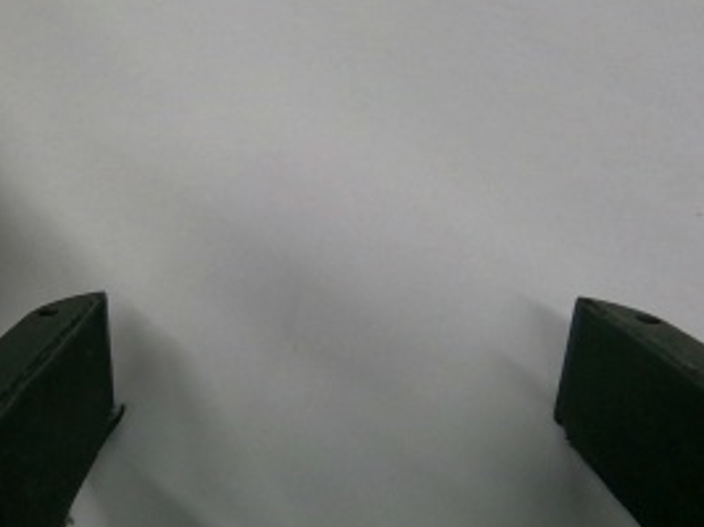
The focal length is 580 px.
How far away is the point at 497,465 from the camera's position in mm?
101

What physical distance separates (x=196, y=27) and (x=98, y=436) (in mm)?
106

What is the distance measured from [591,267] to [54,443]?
104mm

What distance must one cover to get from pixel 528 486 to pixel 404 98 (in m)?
0.089

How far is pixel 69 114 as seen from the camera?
129 mm

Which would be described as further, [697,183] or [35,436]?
[697,183]

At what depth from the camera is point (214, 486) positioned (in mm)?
94

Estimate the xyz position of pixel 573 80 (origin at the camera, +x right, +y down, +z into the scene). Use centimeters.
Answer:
(5.3, -4.5, 14.9)

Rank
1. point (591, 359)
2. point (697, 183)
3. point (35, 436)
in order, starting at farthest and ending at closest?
point (697, 183)
point (591, 359)
point (35, 436)

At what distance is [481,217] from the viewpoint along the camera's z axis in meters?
0.126

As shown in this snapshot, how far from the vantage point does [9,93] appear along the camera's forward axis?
0.130 meters

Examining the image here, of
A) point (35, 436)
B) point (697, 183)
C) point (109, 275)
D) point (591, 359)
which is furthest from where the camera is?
point (697, 183)

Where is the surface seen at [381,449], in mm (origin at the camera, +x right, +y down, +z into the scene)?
(5, 32, 100)

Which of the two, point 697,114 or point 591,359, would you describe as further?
point 697,114

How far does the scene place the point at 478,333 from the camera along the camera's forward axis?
11.3 centimetres

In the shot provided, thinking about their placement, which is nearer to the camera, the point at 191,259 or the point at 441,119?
the point at 191,259

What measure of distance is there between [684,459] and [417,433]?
0.042m

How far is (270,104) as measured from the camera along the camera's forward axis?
0.136 m

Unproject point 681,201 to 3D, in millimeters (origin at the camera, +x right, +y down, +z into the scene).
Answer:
(70, -13, 134)

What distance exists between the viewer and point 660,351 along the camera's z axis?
7.5 cm

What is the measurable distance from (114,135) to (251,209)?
0.038m

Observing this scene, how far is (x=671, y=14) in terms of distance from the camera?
0.539ft
